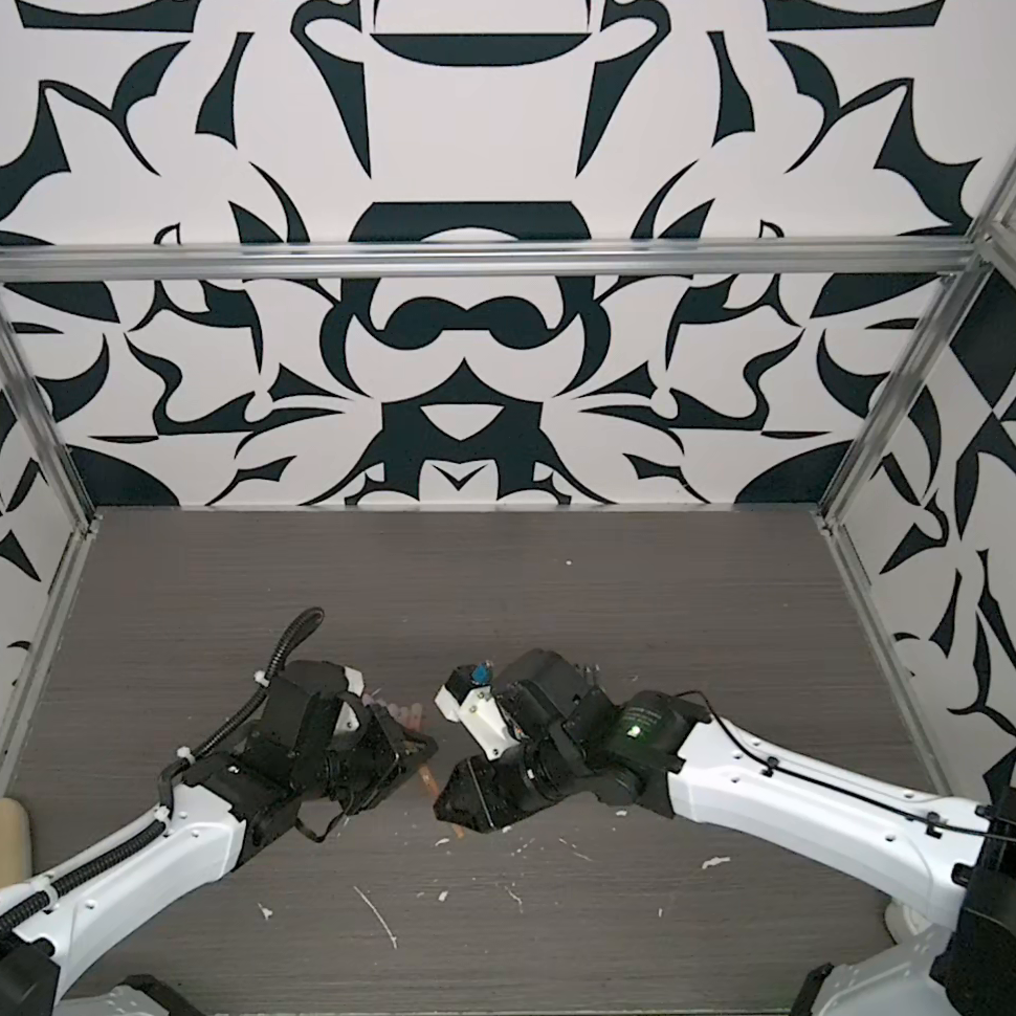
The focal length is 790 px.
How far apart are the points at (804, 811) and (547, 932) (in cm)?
42.4
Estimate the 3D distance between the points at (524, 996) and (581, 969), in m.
0.066
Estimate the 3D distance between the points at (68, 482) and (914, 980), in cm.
117.4
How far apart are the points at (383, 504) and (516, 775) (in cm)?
66.3
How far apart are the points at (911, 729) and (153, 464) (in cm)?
112.7
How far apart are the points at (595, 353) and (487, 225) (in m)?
0.231
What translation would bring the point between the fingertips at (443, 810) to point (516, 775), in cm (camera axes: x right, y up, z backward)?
6.0, 5.7, 10.1
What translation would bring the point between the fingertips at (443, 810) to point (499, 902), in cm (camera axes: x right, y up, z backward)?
6.2, -12.4, -8.7
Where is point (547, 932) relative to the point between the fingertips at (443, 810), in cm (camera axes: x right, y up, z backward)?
11.1, -14.8, -6.6
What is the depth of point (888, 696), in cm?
107.9
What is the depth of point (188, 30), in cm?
78.3
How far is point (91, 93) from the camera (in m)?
0.827
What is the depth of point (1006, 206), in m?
0.890
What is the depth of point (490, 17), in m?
0.777
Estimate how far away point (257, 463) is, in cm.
121.7
